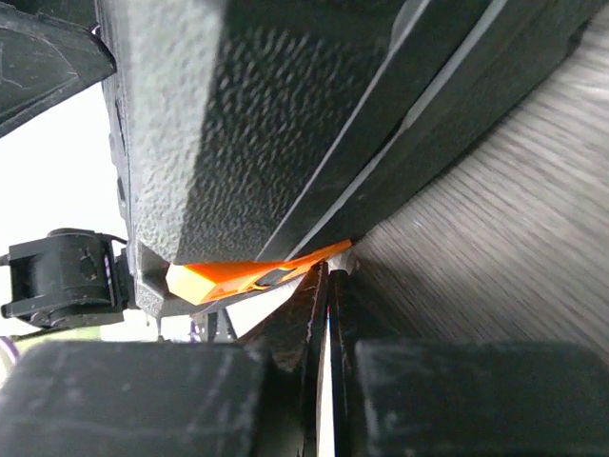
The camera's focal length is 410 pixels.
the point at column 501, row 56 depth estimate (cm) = 5.7
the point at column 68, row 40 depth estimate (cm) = 13.4
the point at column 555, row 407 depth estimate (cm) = 3.0
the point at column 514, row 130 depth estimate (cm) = 7.8
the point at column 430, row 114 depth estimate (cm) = 6.4
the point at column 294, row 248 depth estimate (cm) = 11.0
